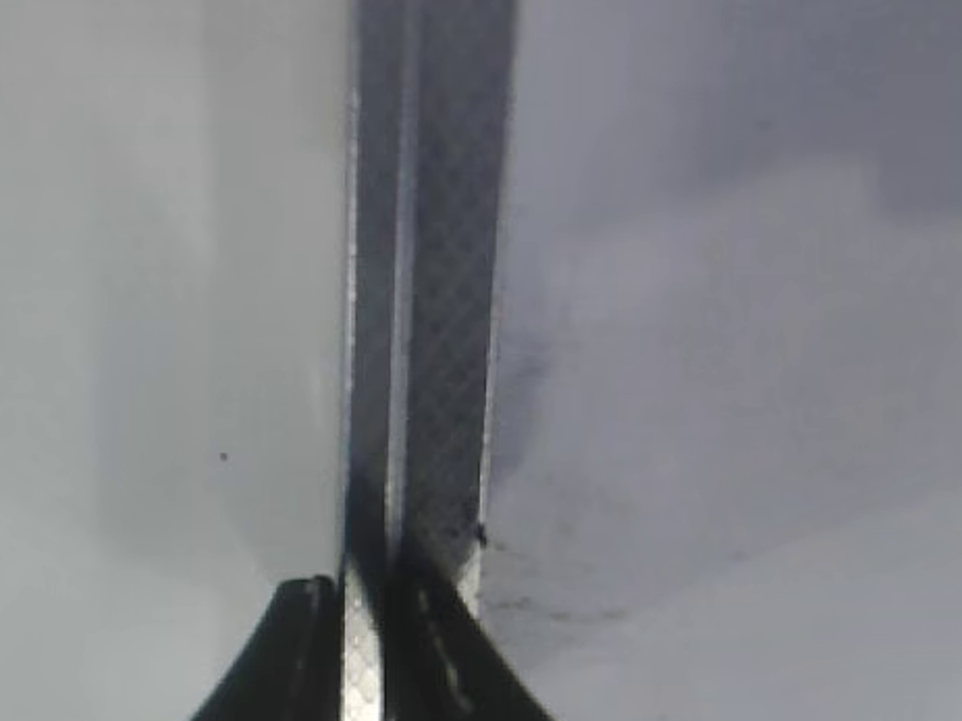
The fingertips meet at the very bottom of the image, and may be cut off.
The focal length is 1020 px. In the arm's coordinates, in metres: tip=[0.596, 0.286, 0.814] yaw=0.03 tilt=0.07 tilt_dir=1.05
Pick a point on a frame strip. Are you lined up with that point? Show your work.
Frame strip: at (362, 595)
Where the gripper would land: (370, 636)
Gap right in the picture ≈ -0.001 m
Gap up in the picture ≈ 0.006 m
Picture right, in the arm's axes = (cos(yaw), sin(yaw)) = (cos(0.03), sin(0.03)) = (1.000, 0.030)
Picture up, in the arm's axes = (-sin(yaw), cos(yaw)) = (-0.030, 1.000)
Move = gap right · picture right + gap up · picture up = -0.001 · (1.000, 0.030) + 0.006 · (-0.030, 1.000) = (-0.001, 0.006) m
Goal = tip + move = (0.596, 0.286) + (-0.001, 0.006) = (0.595, 0.292) m
Length of the move = √((-0.001)² + 0.006²) = 0.006 m
Lined up (within 0.02 m)? 0.006 < 0.02, so yes
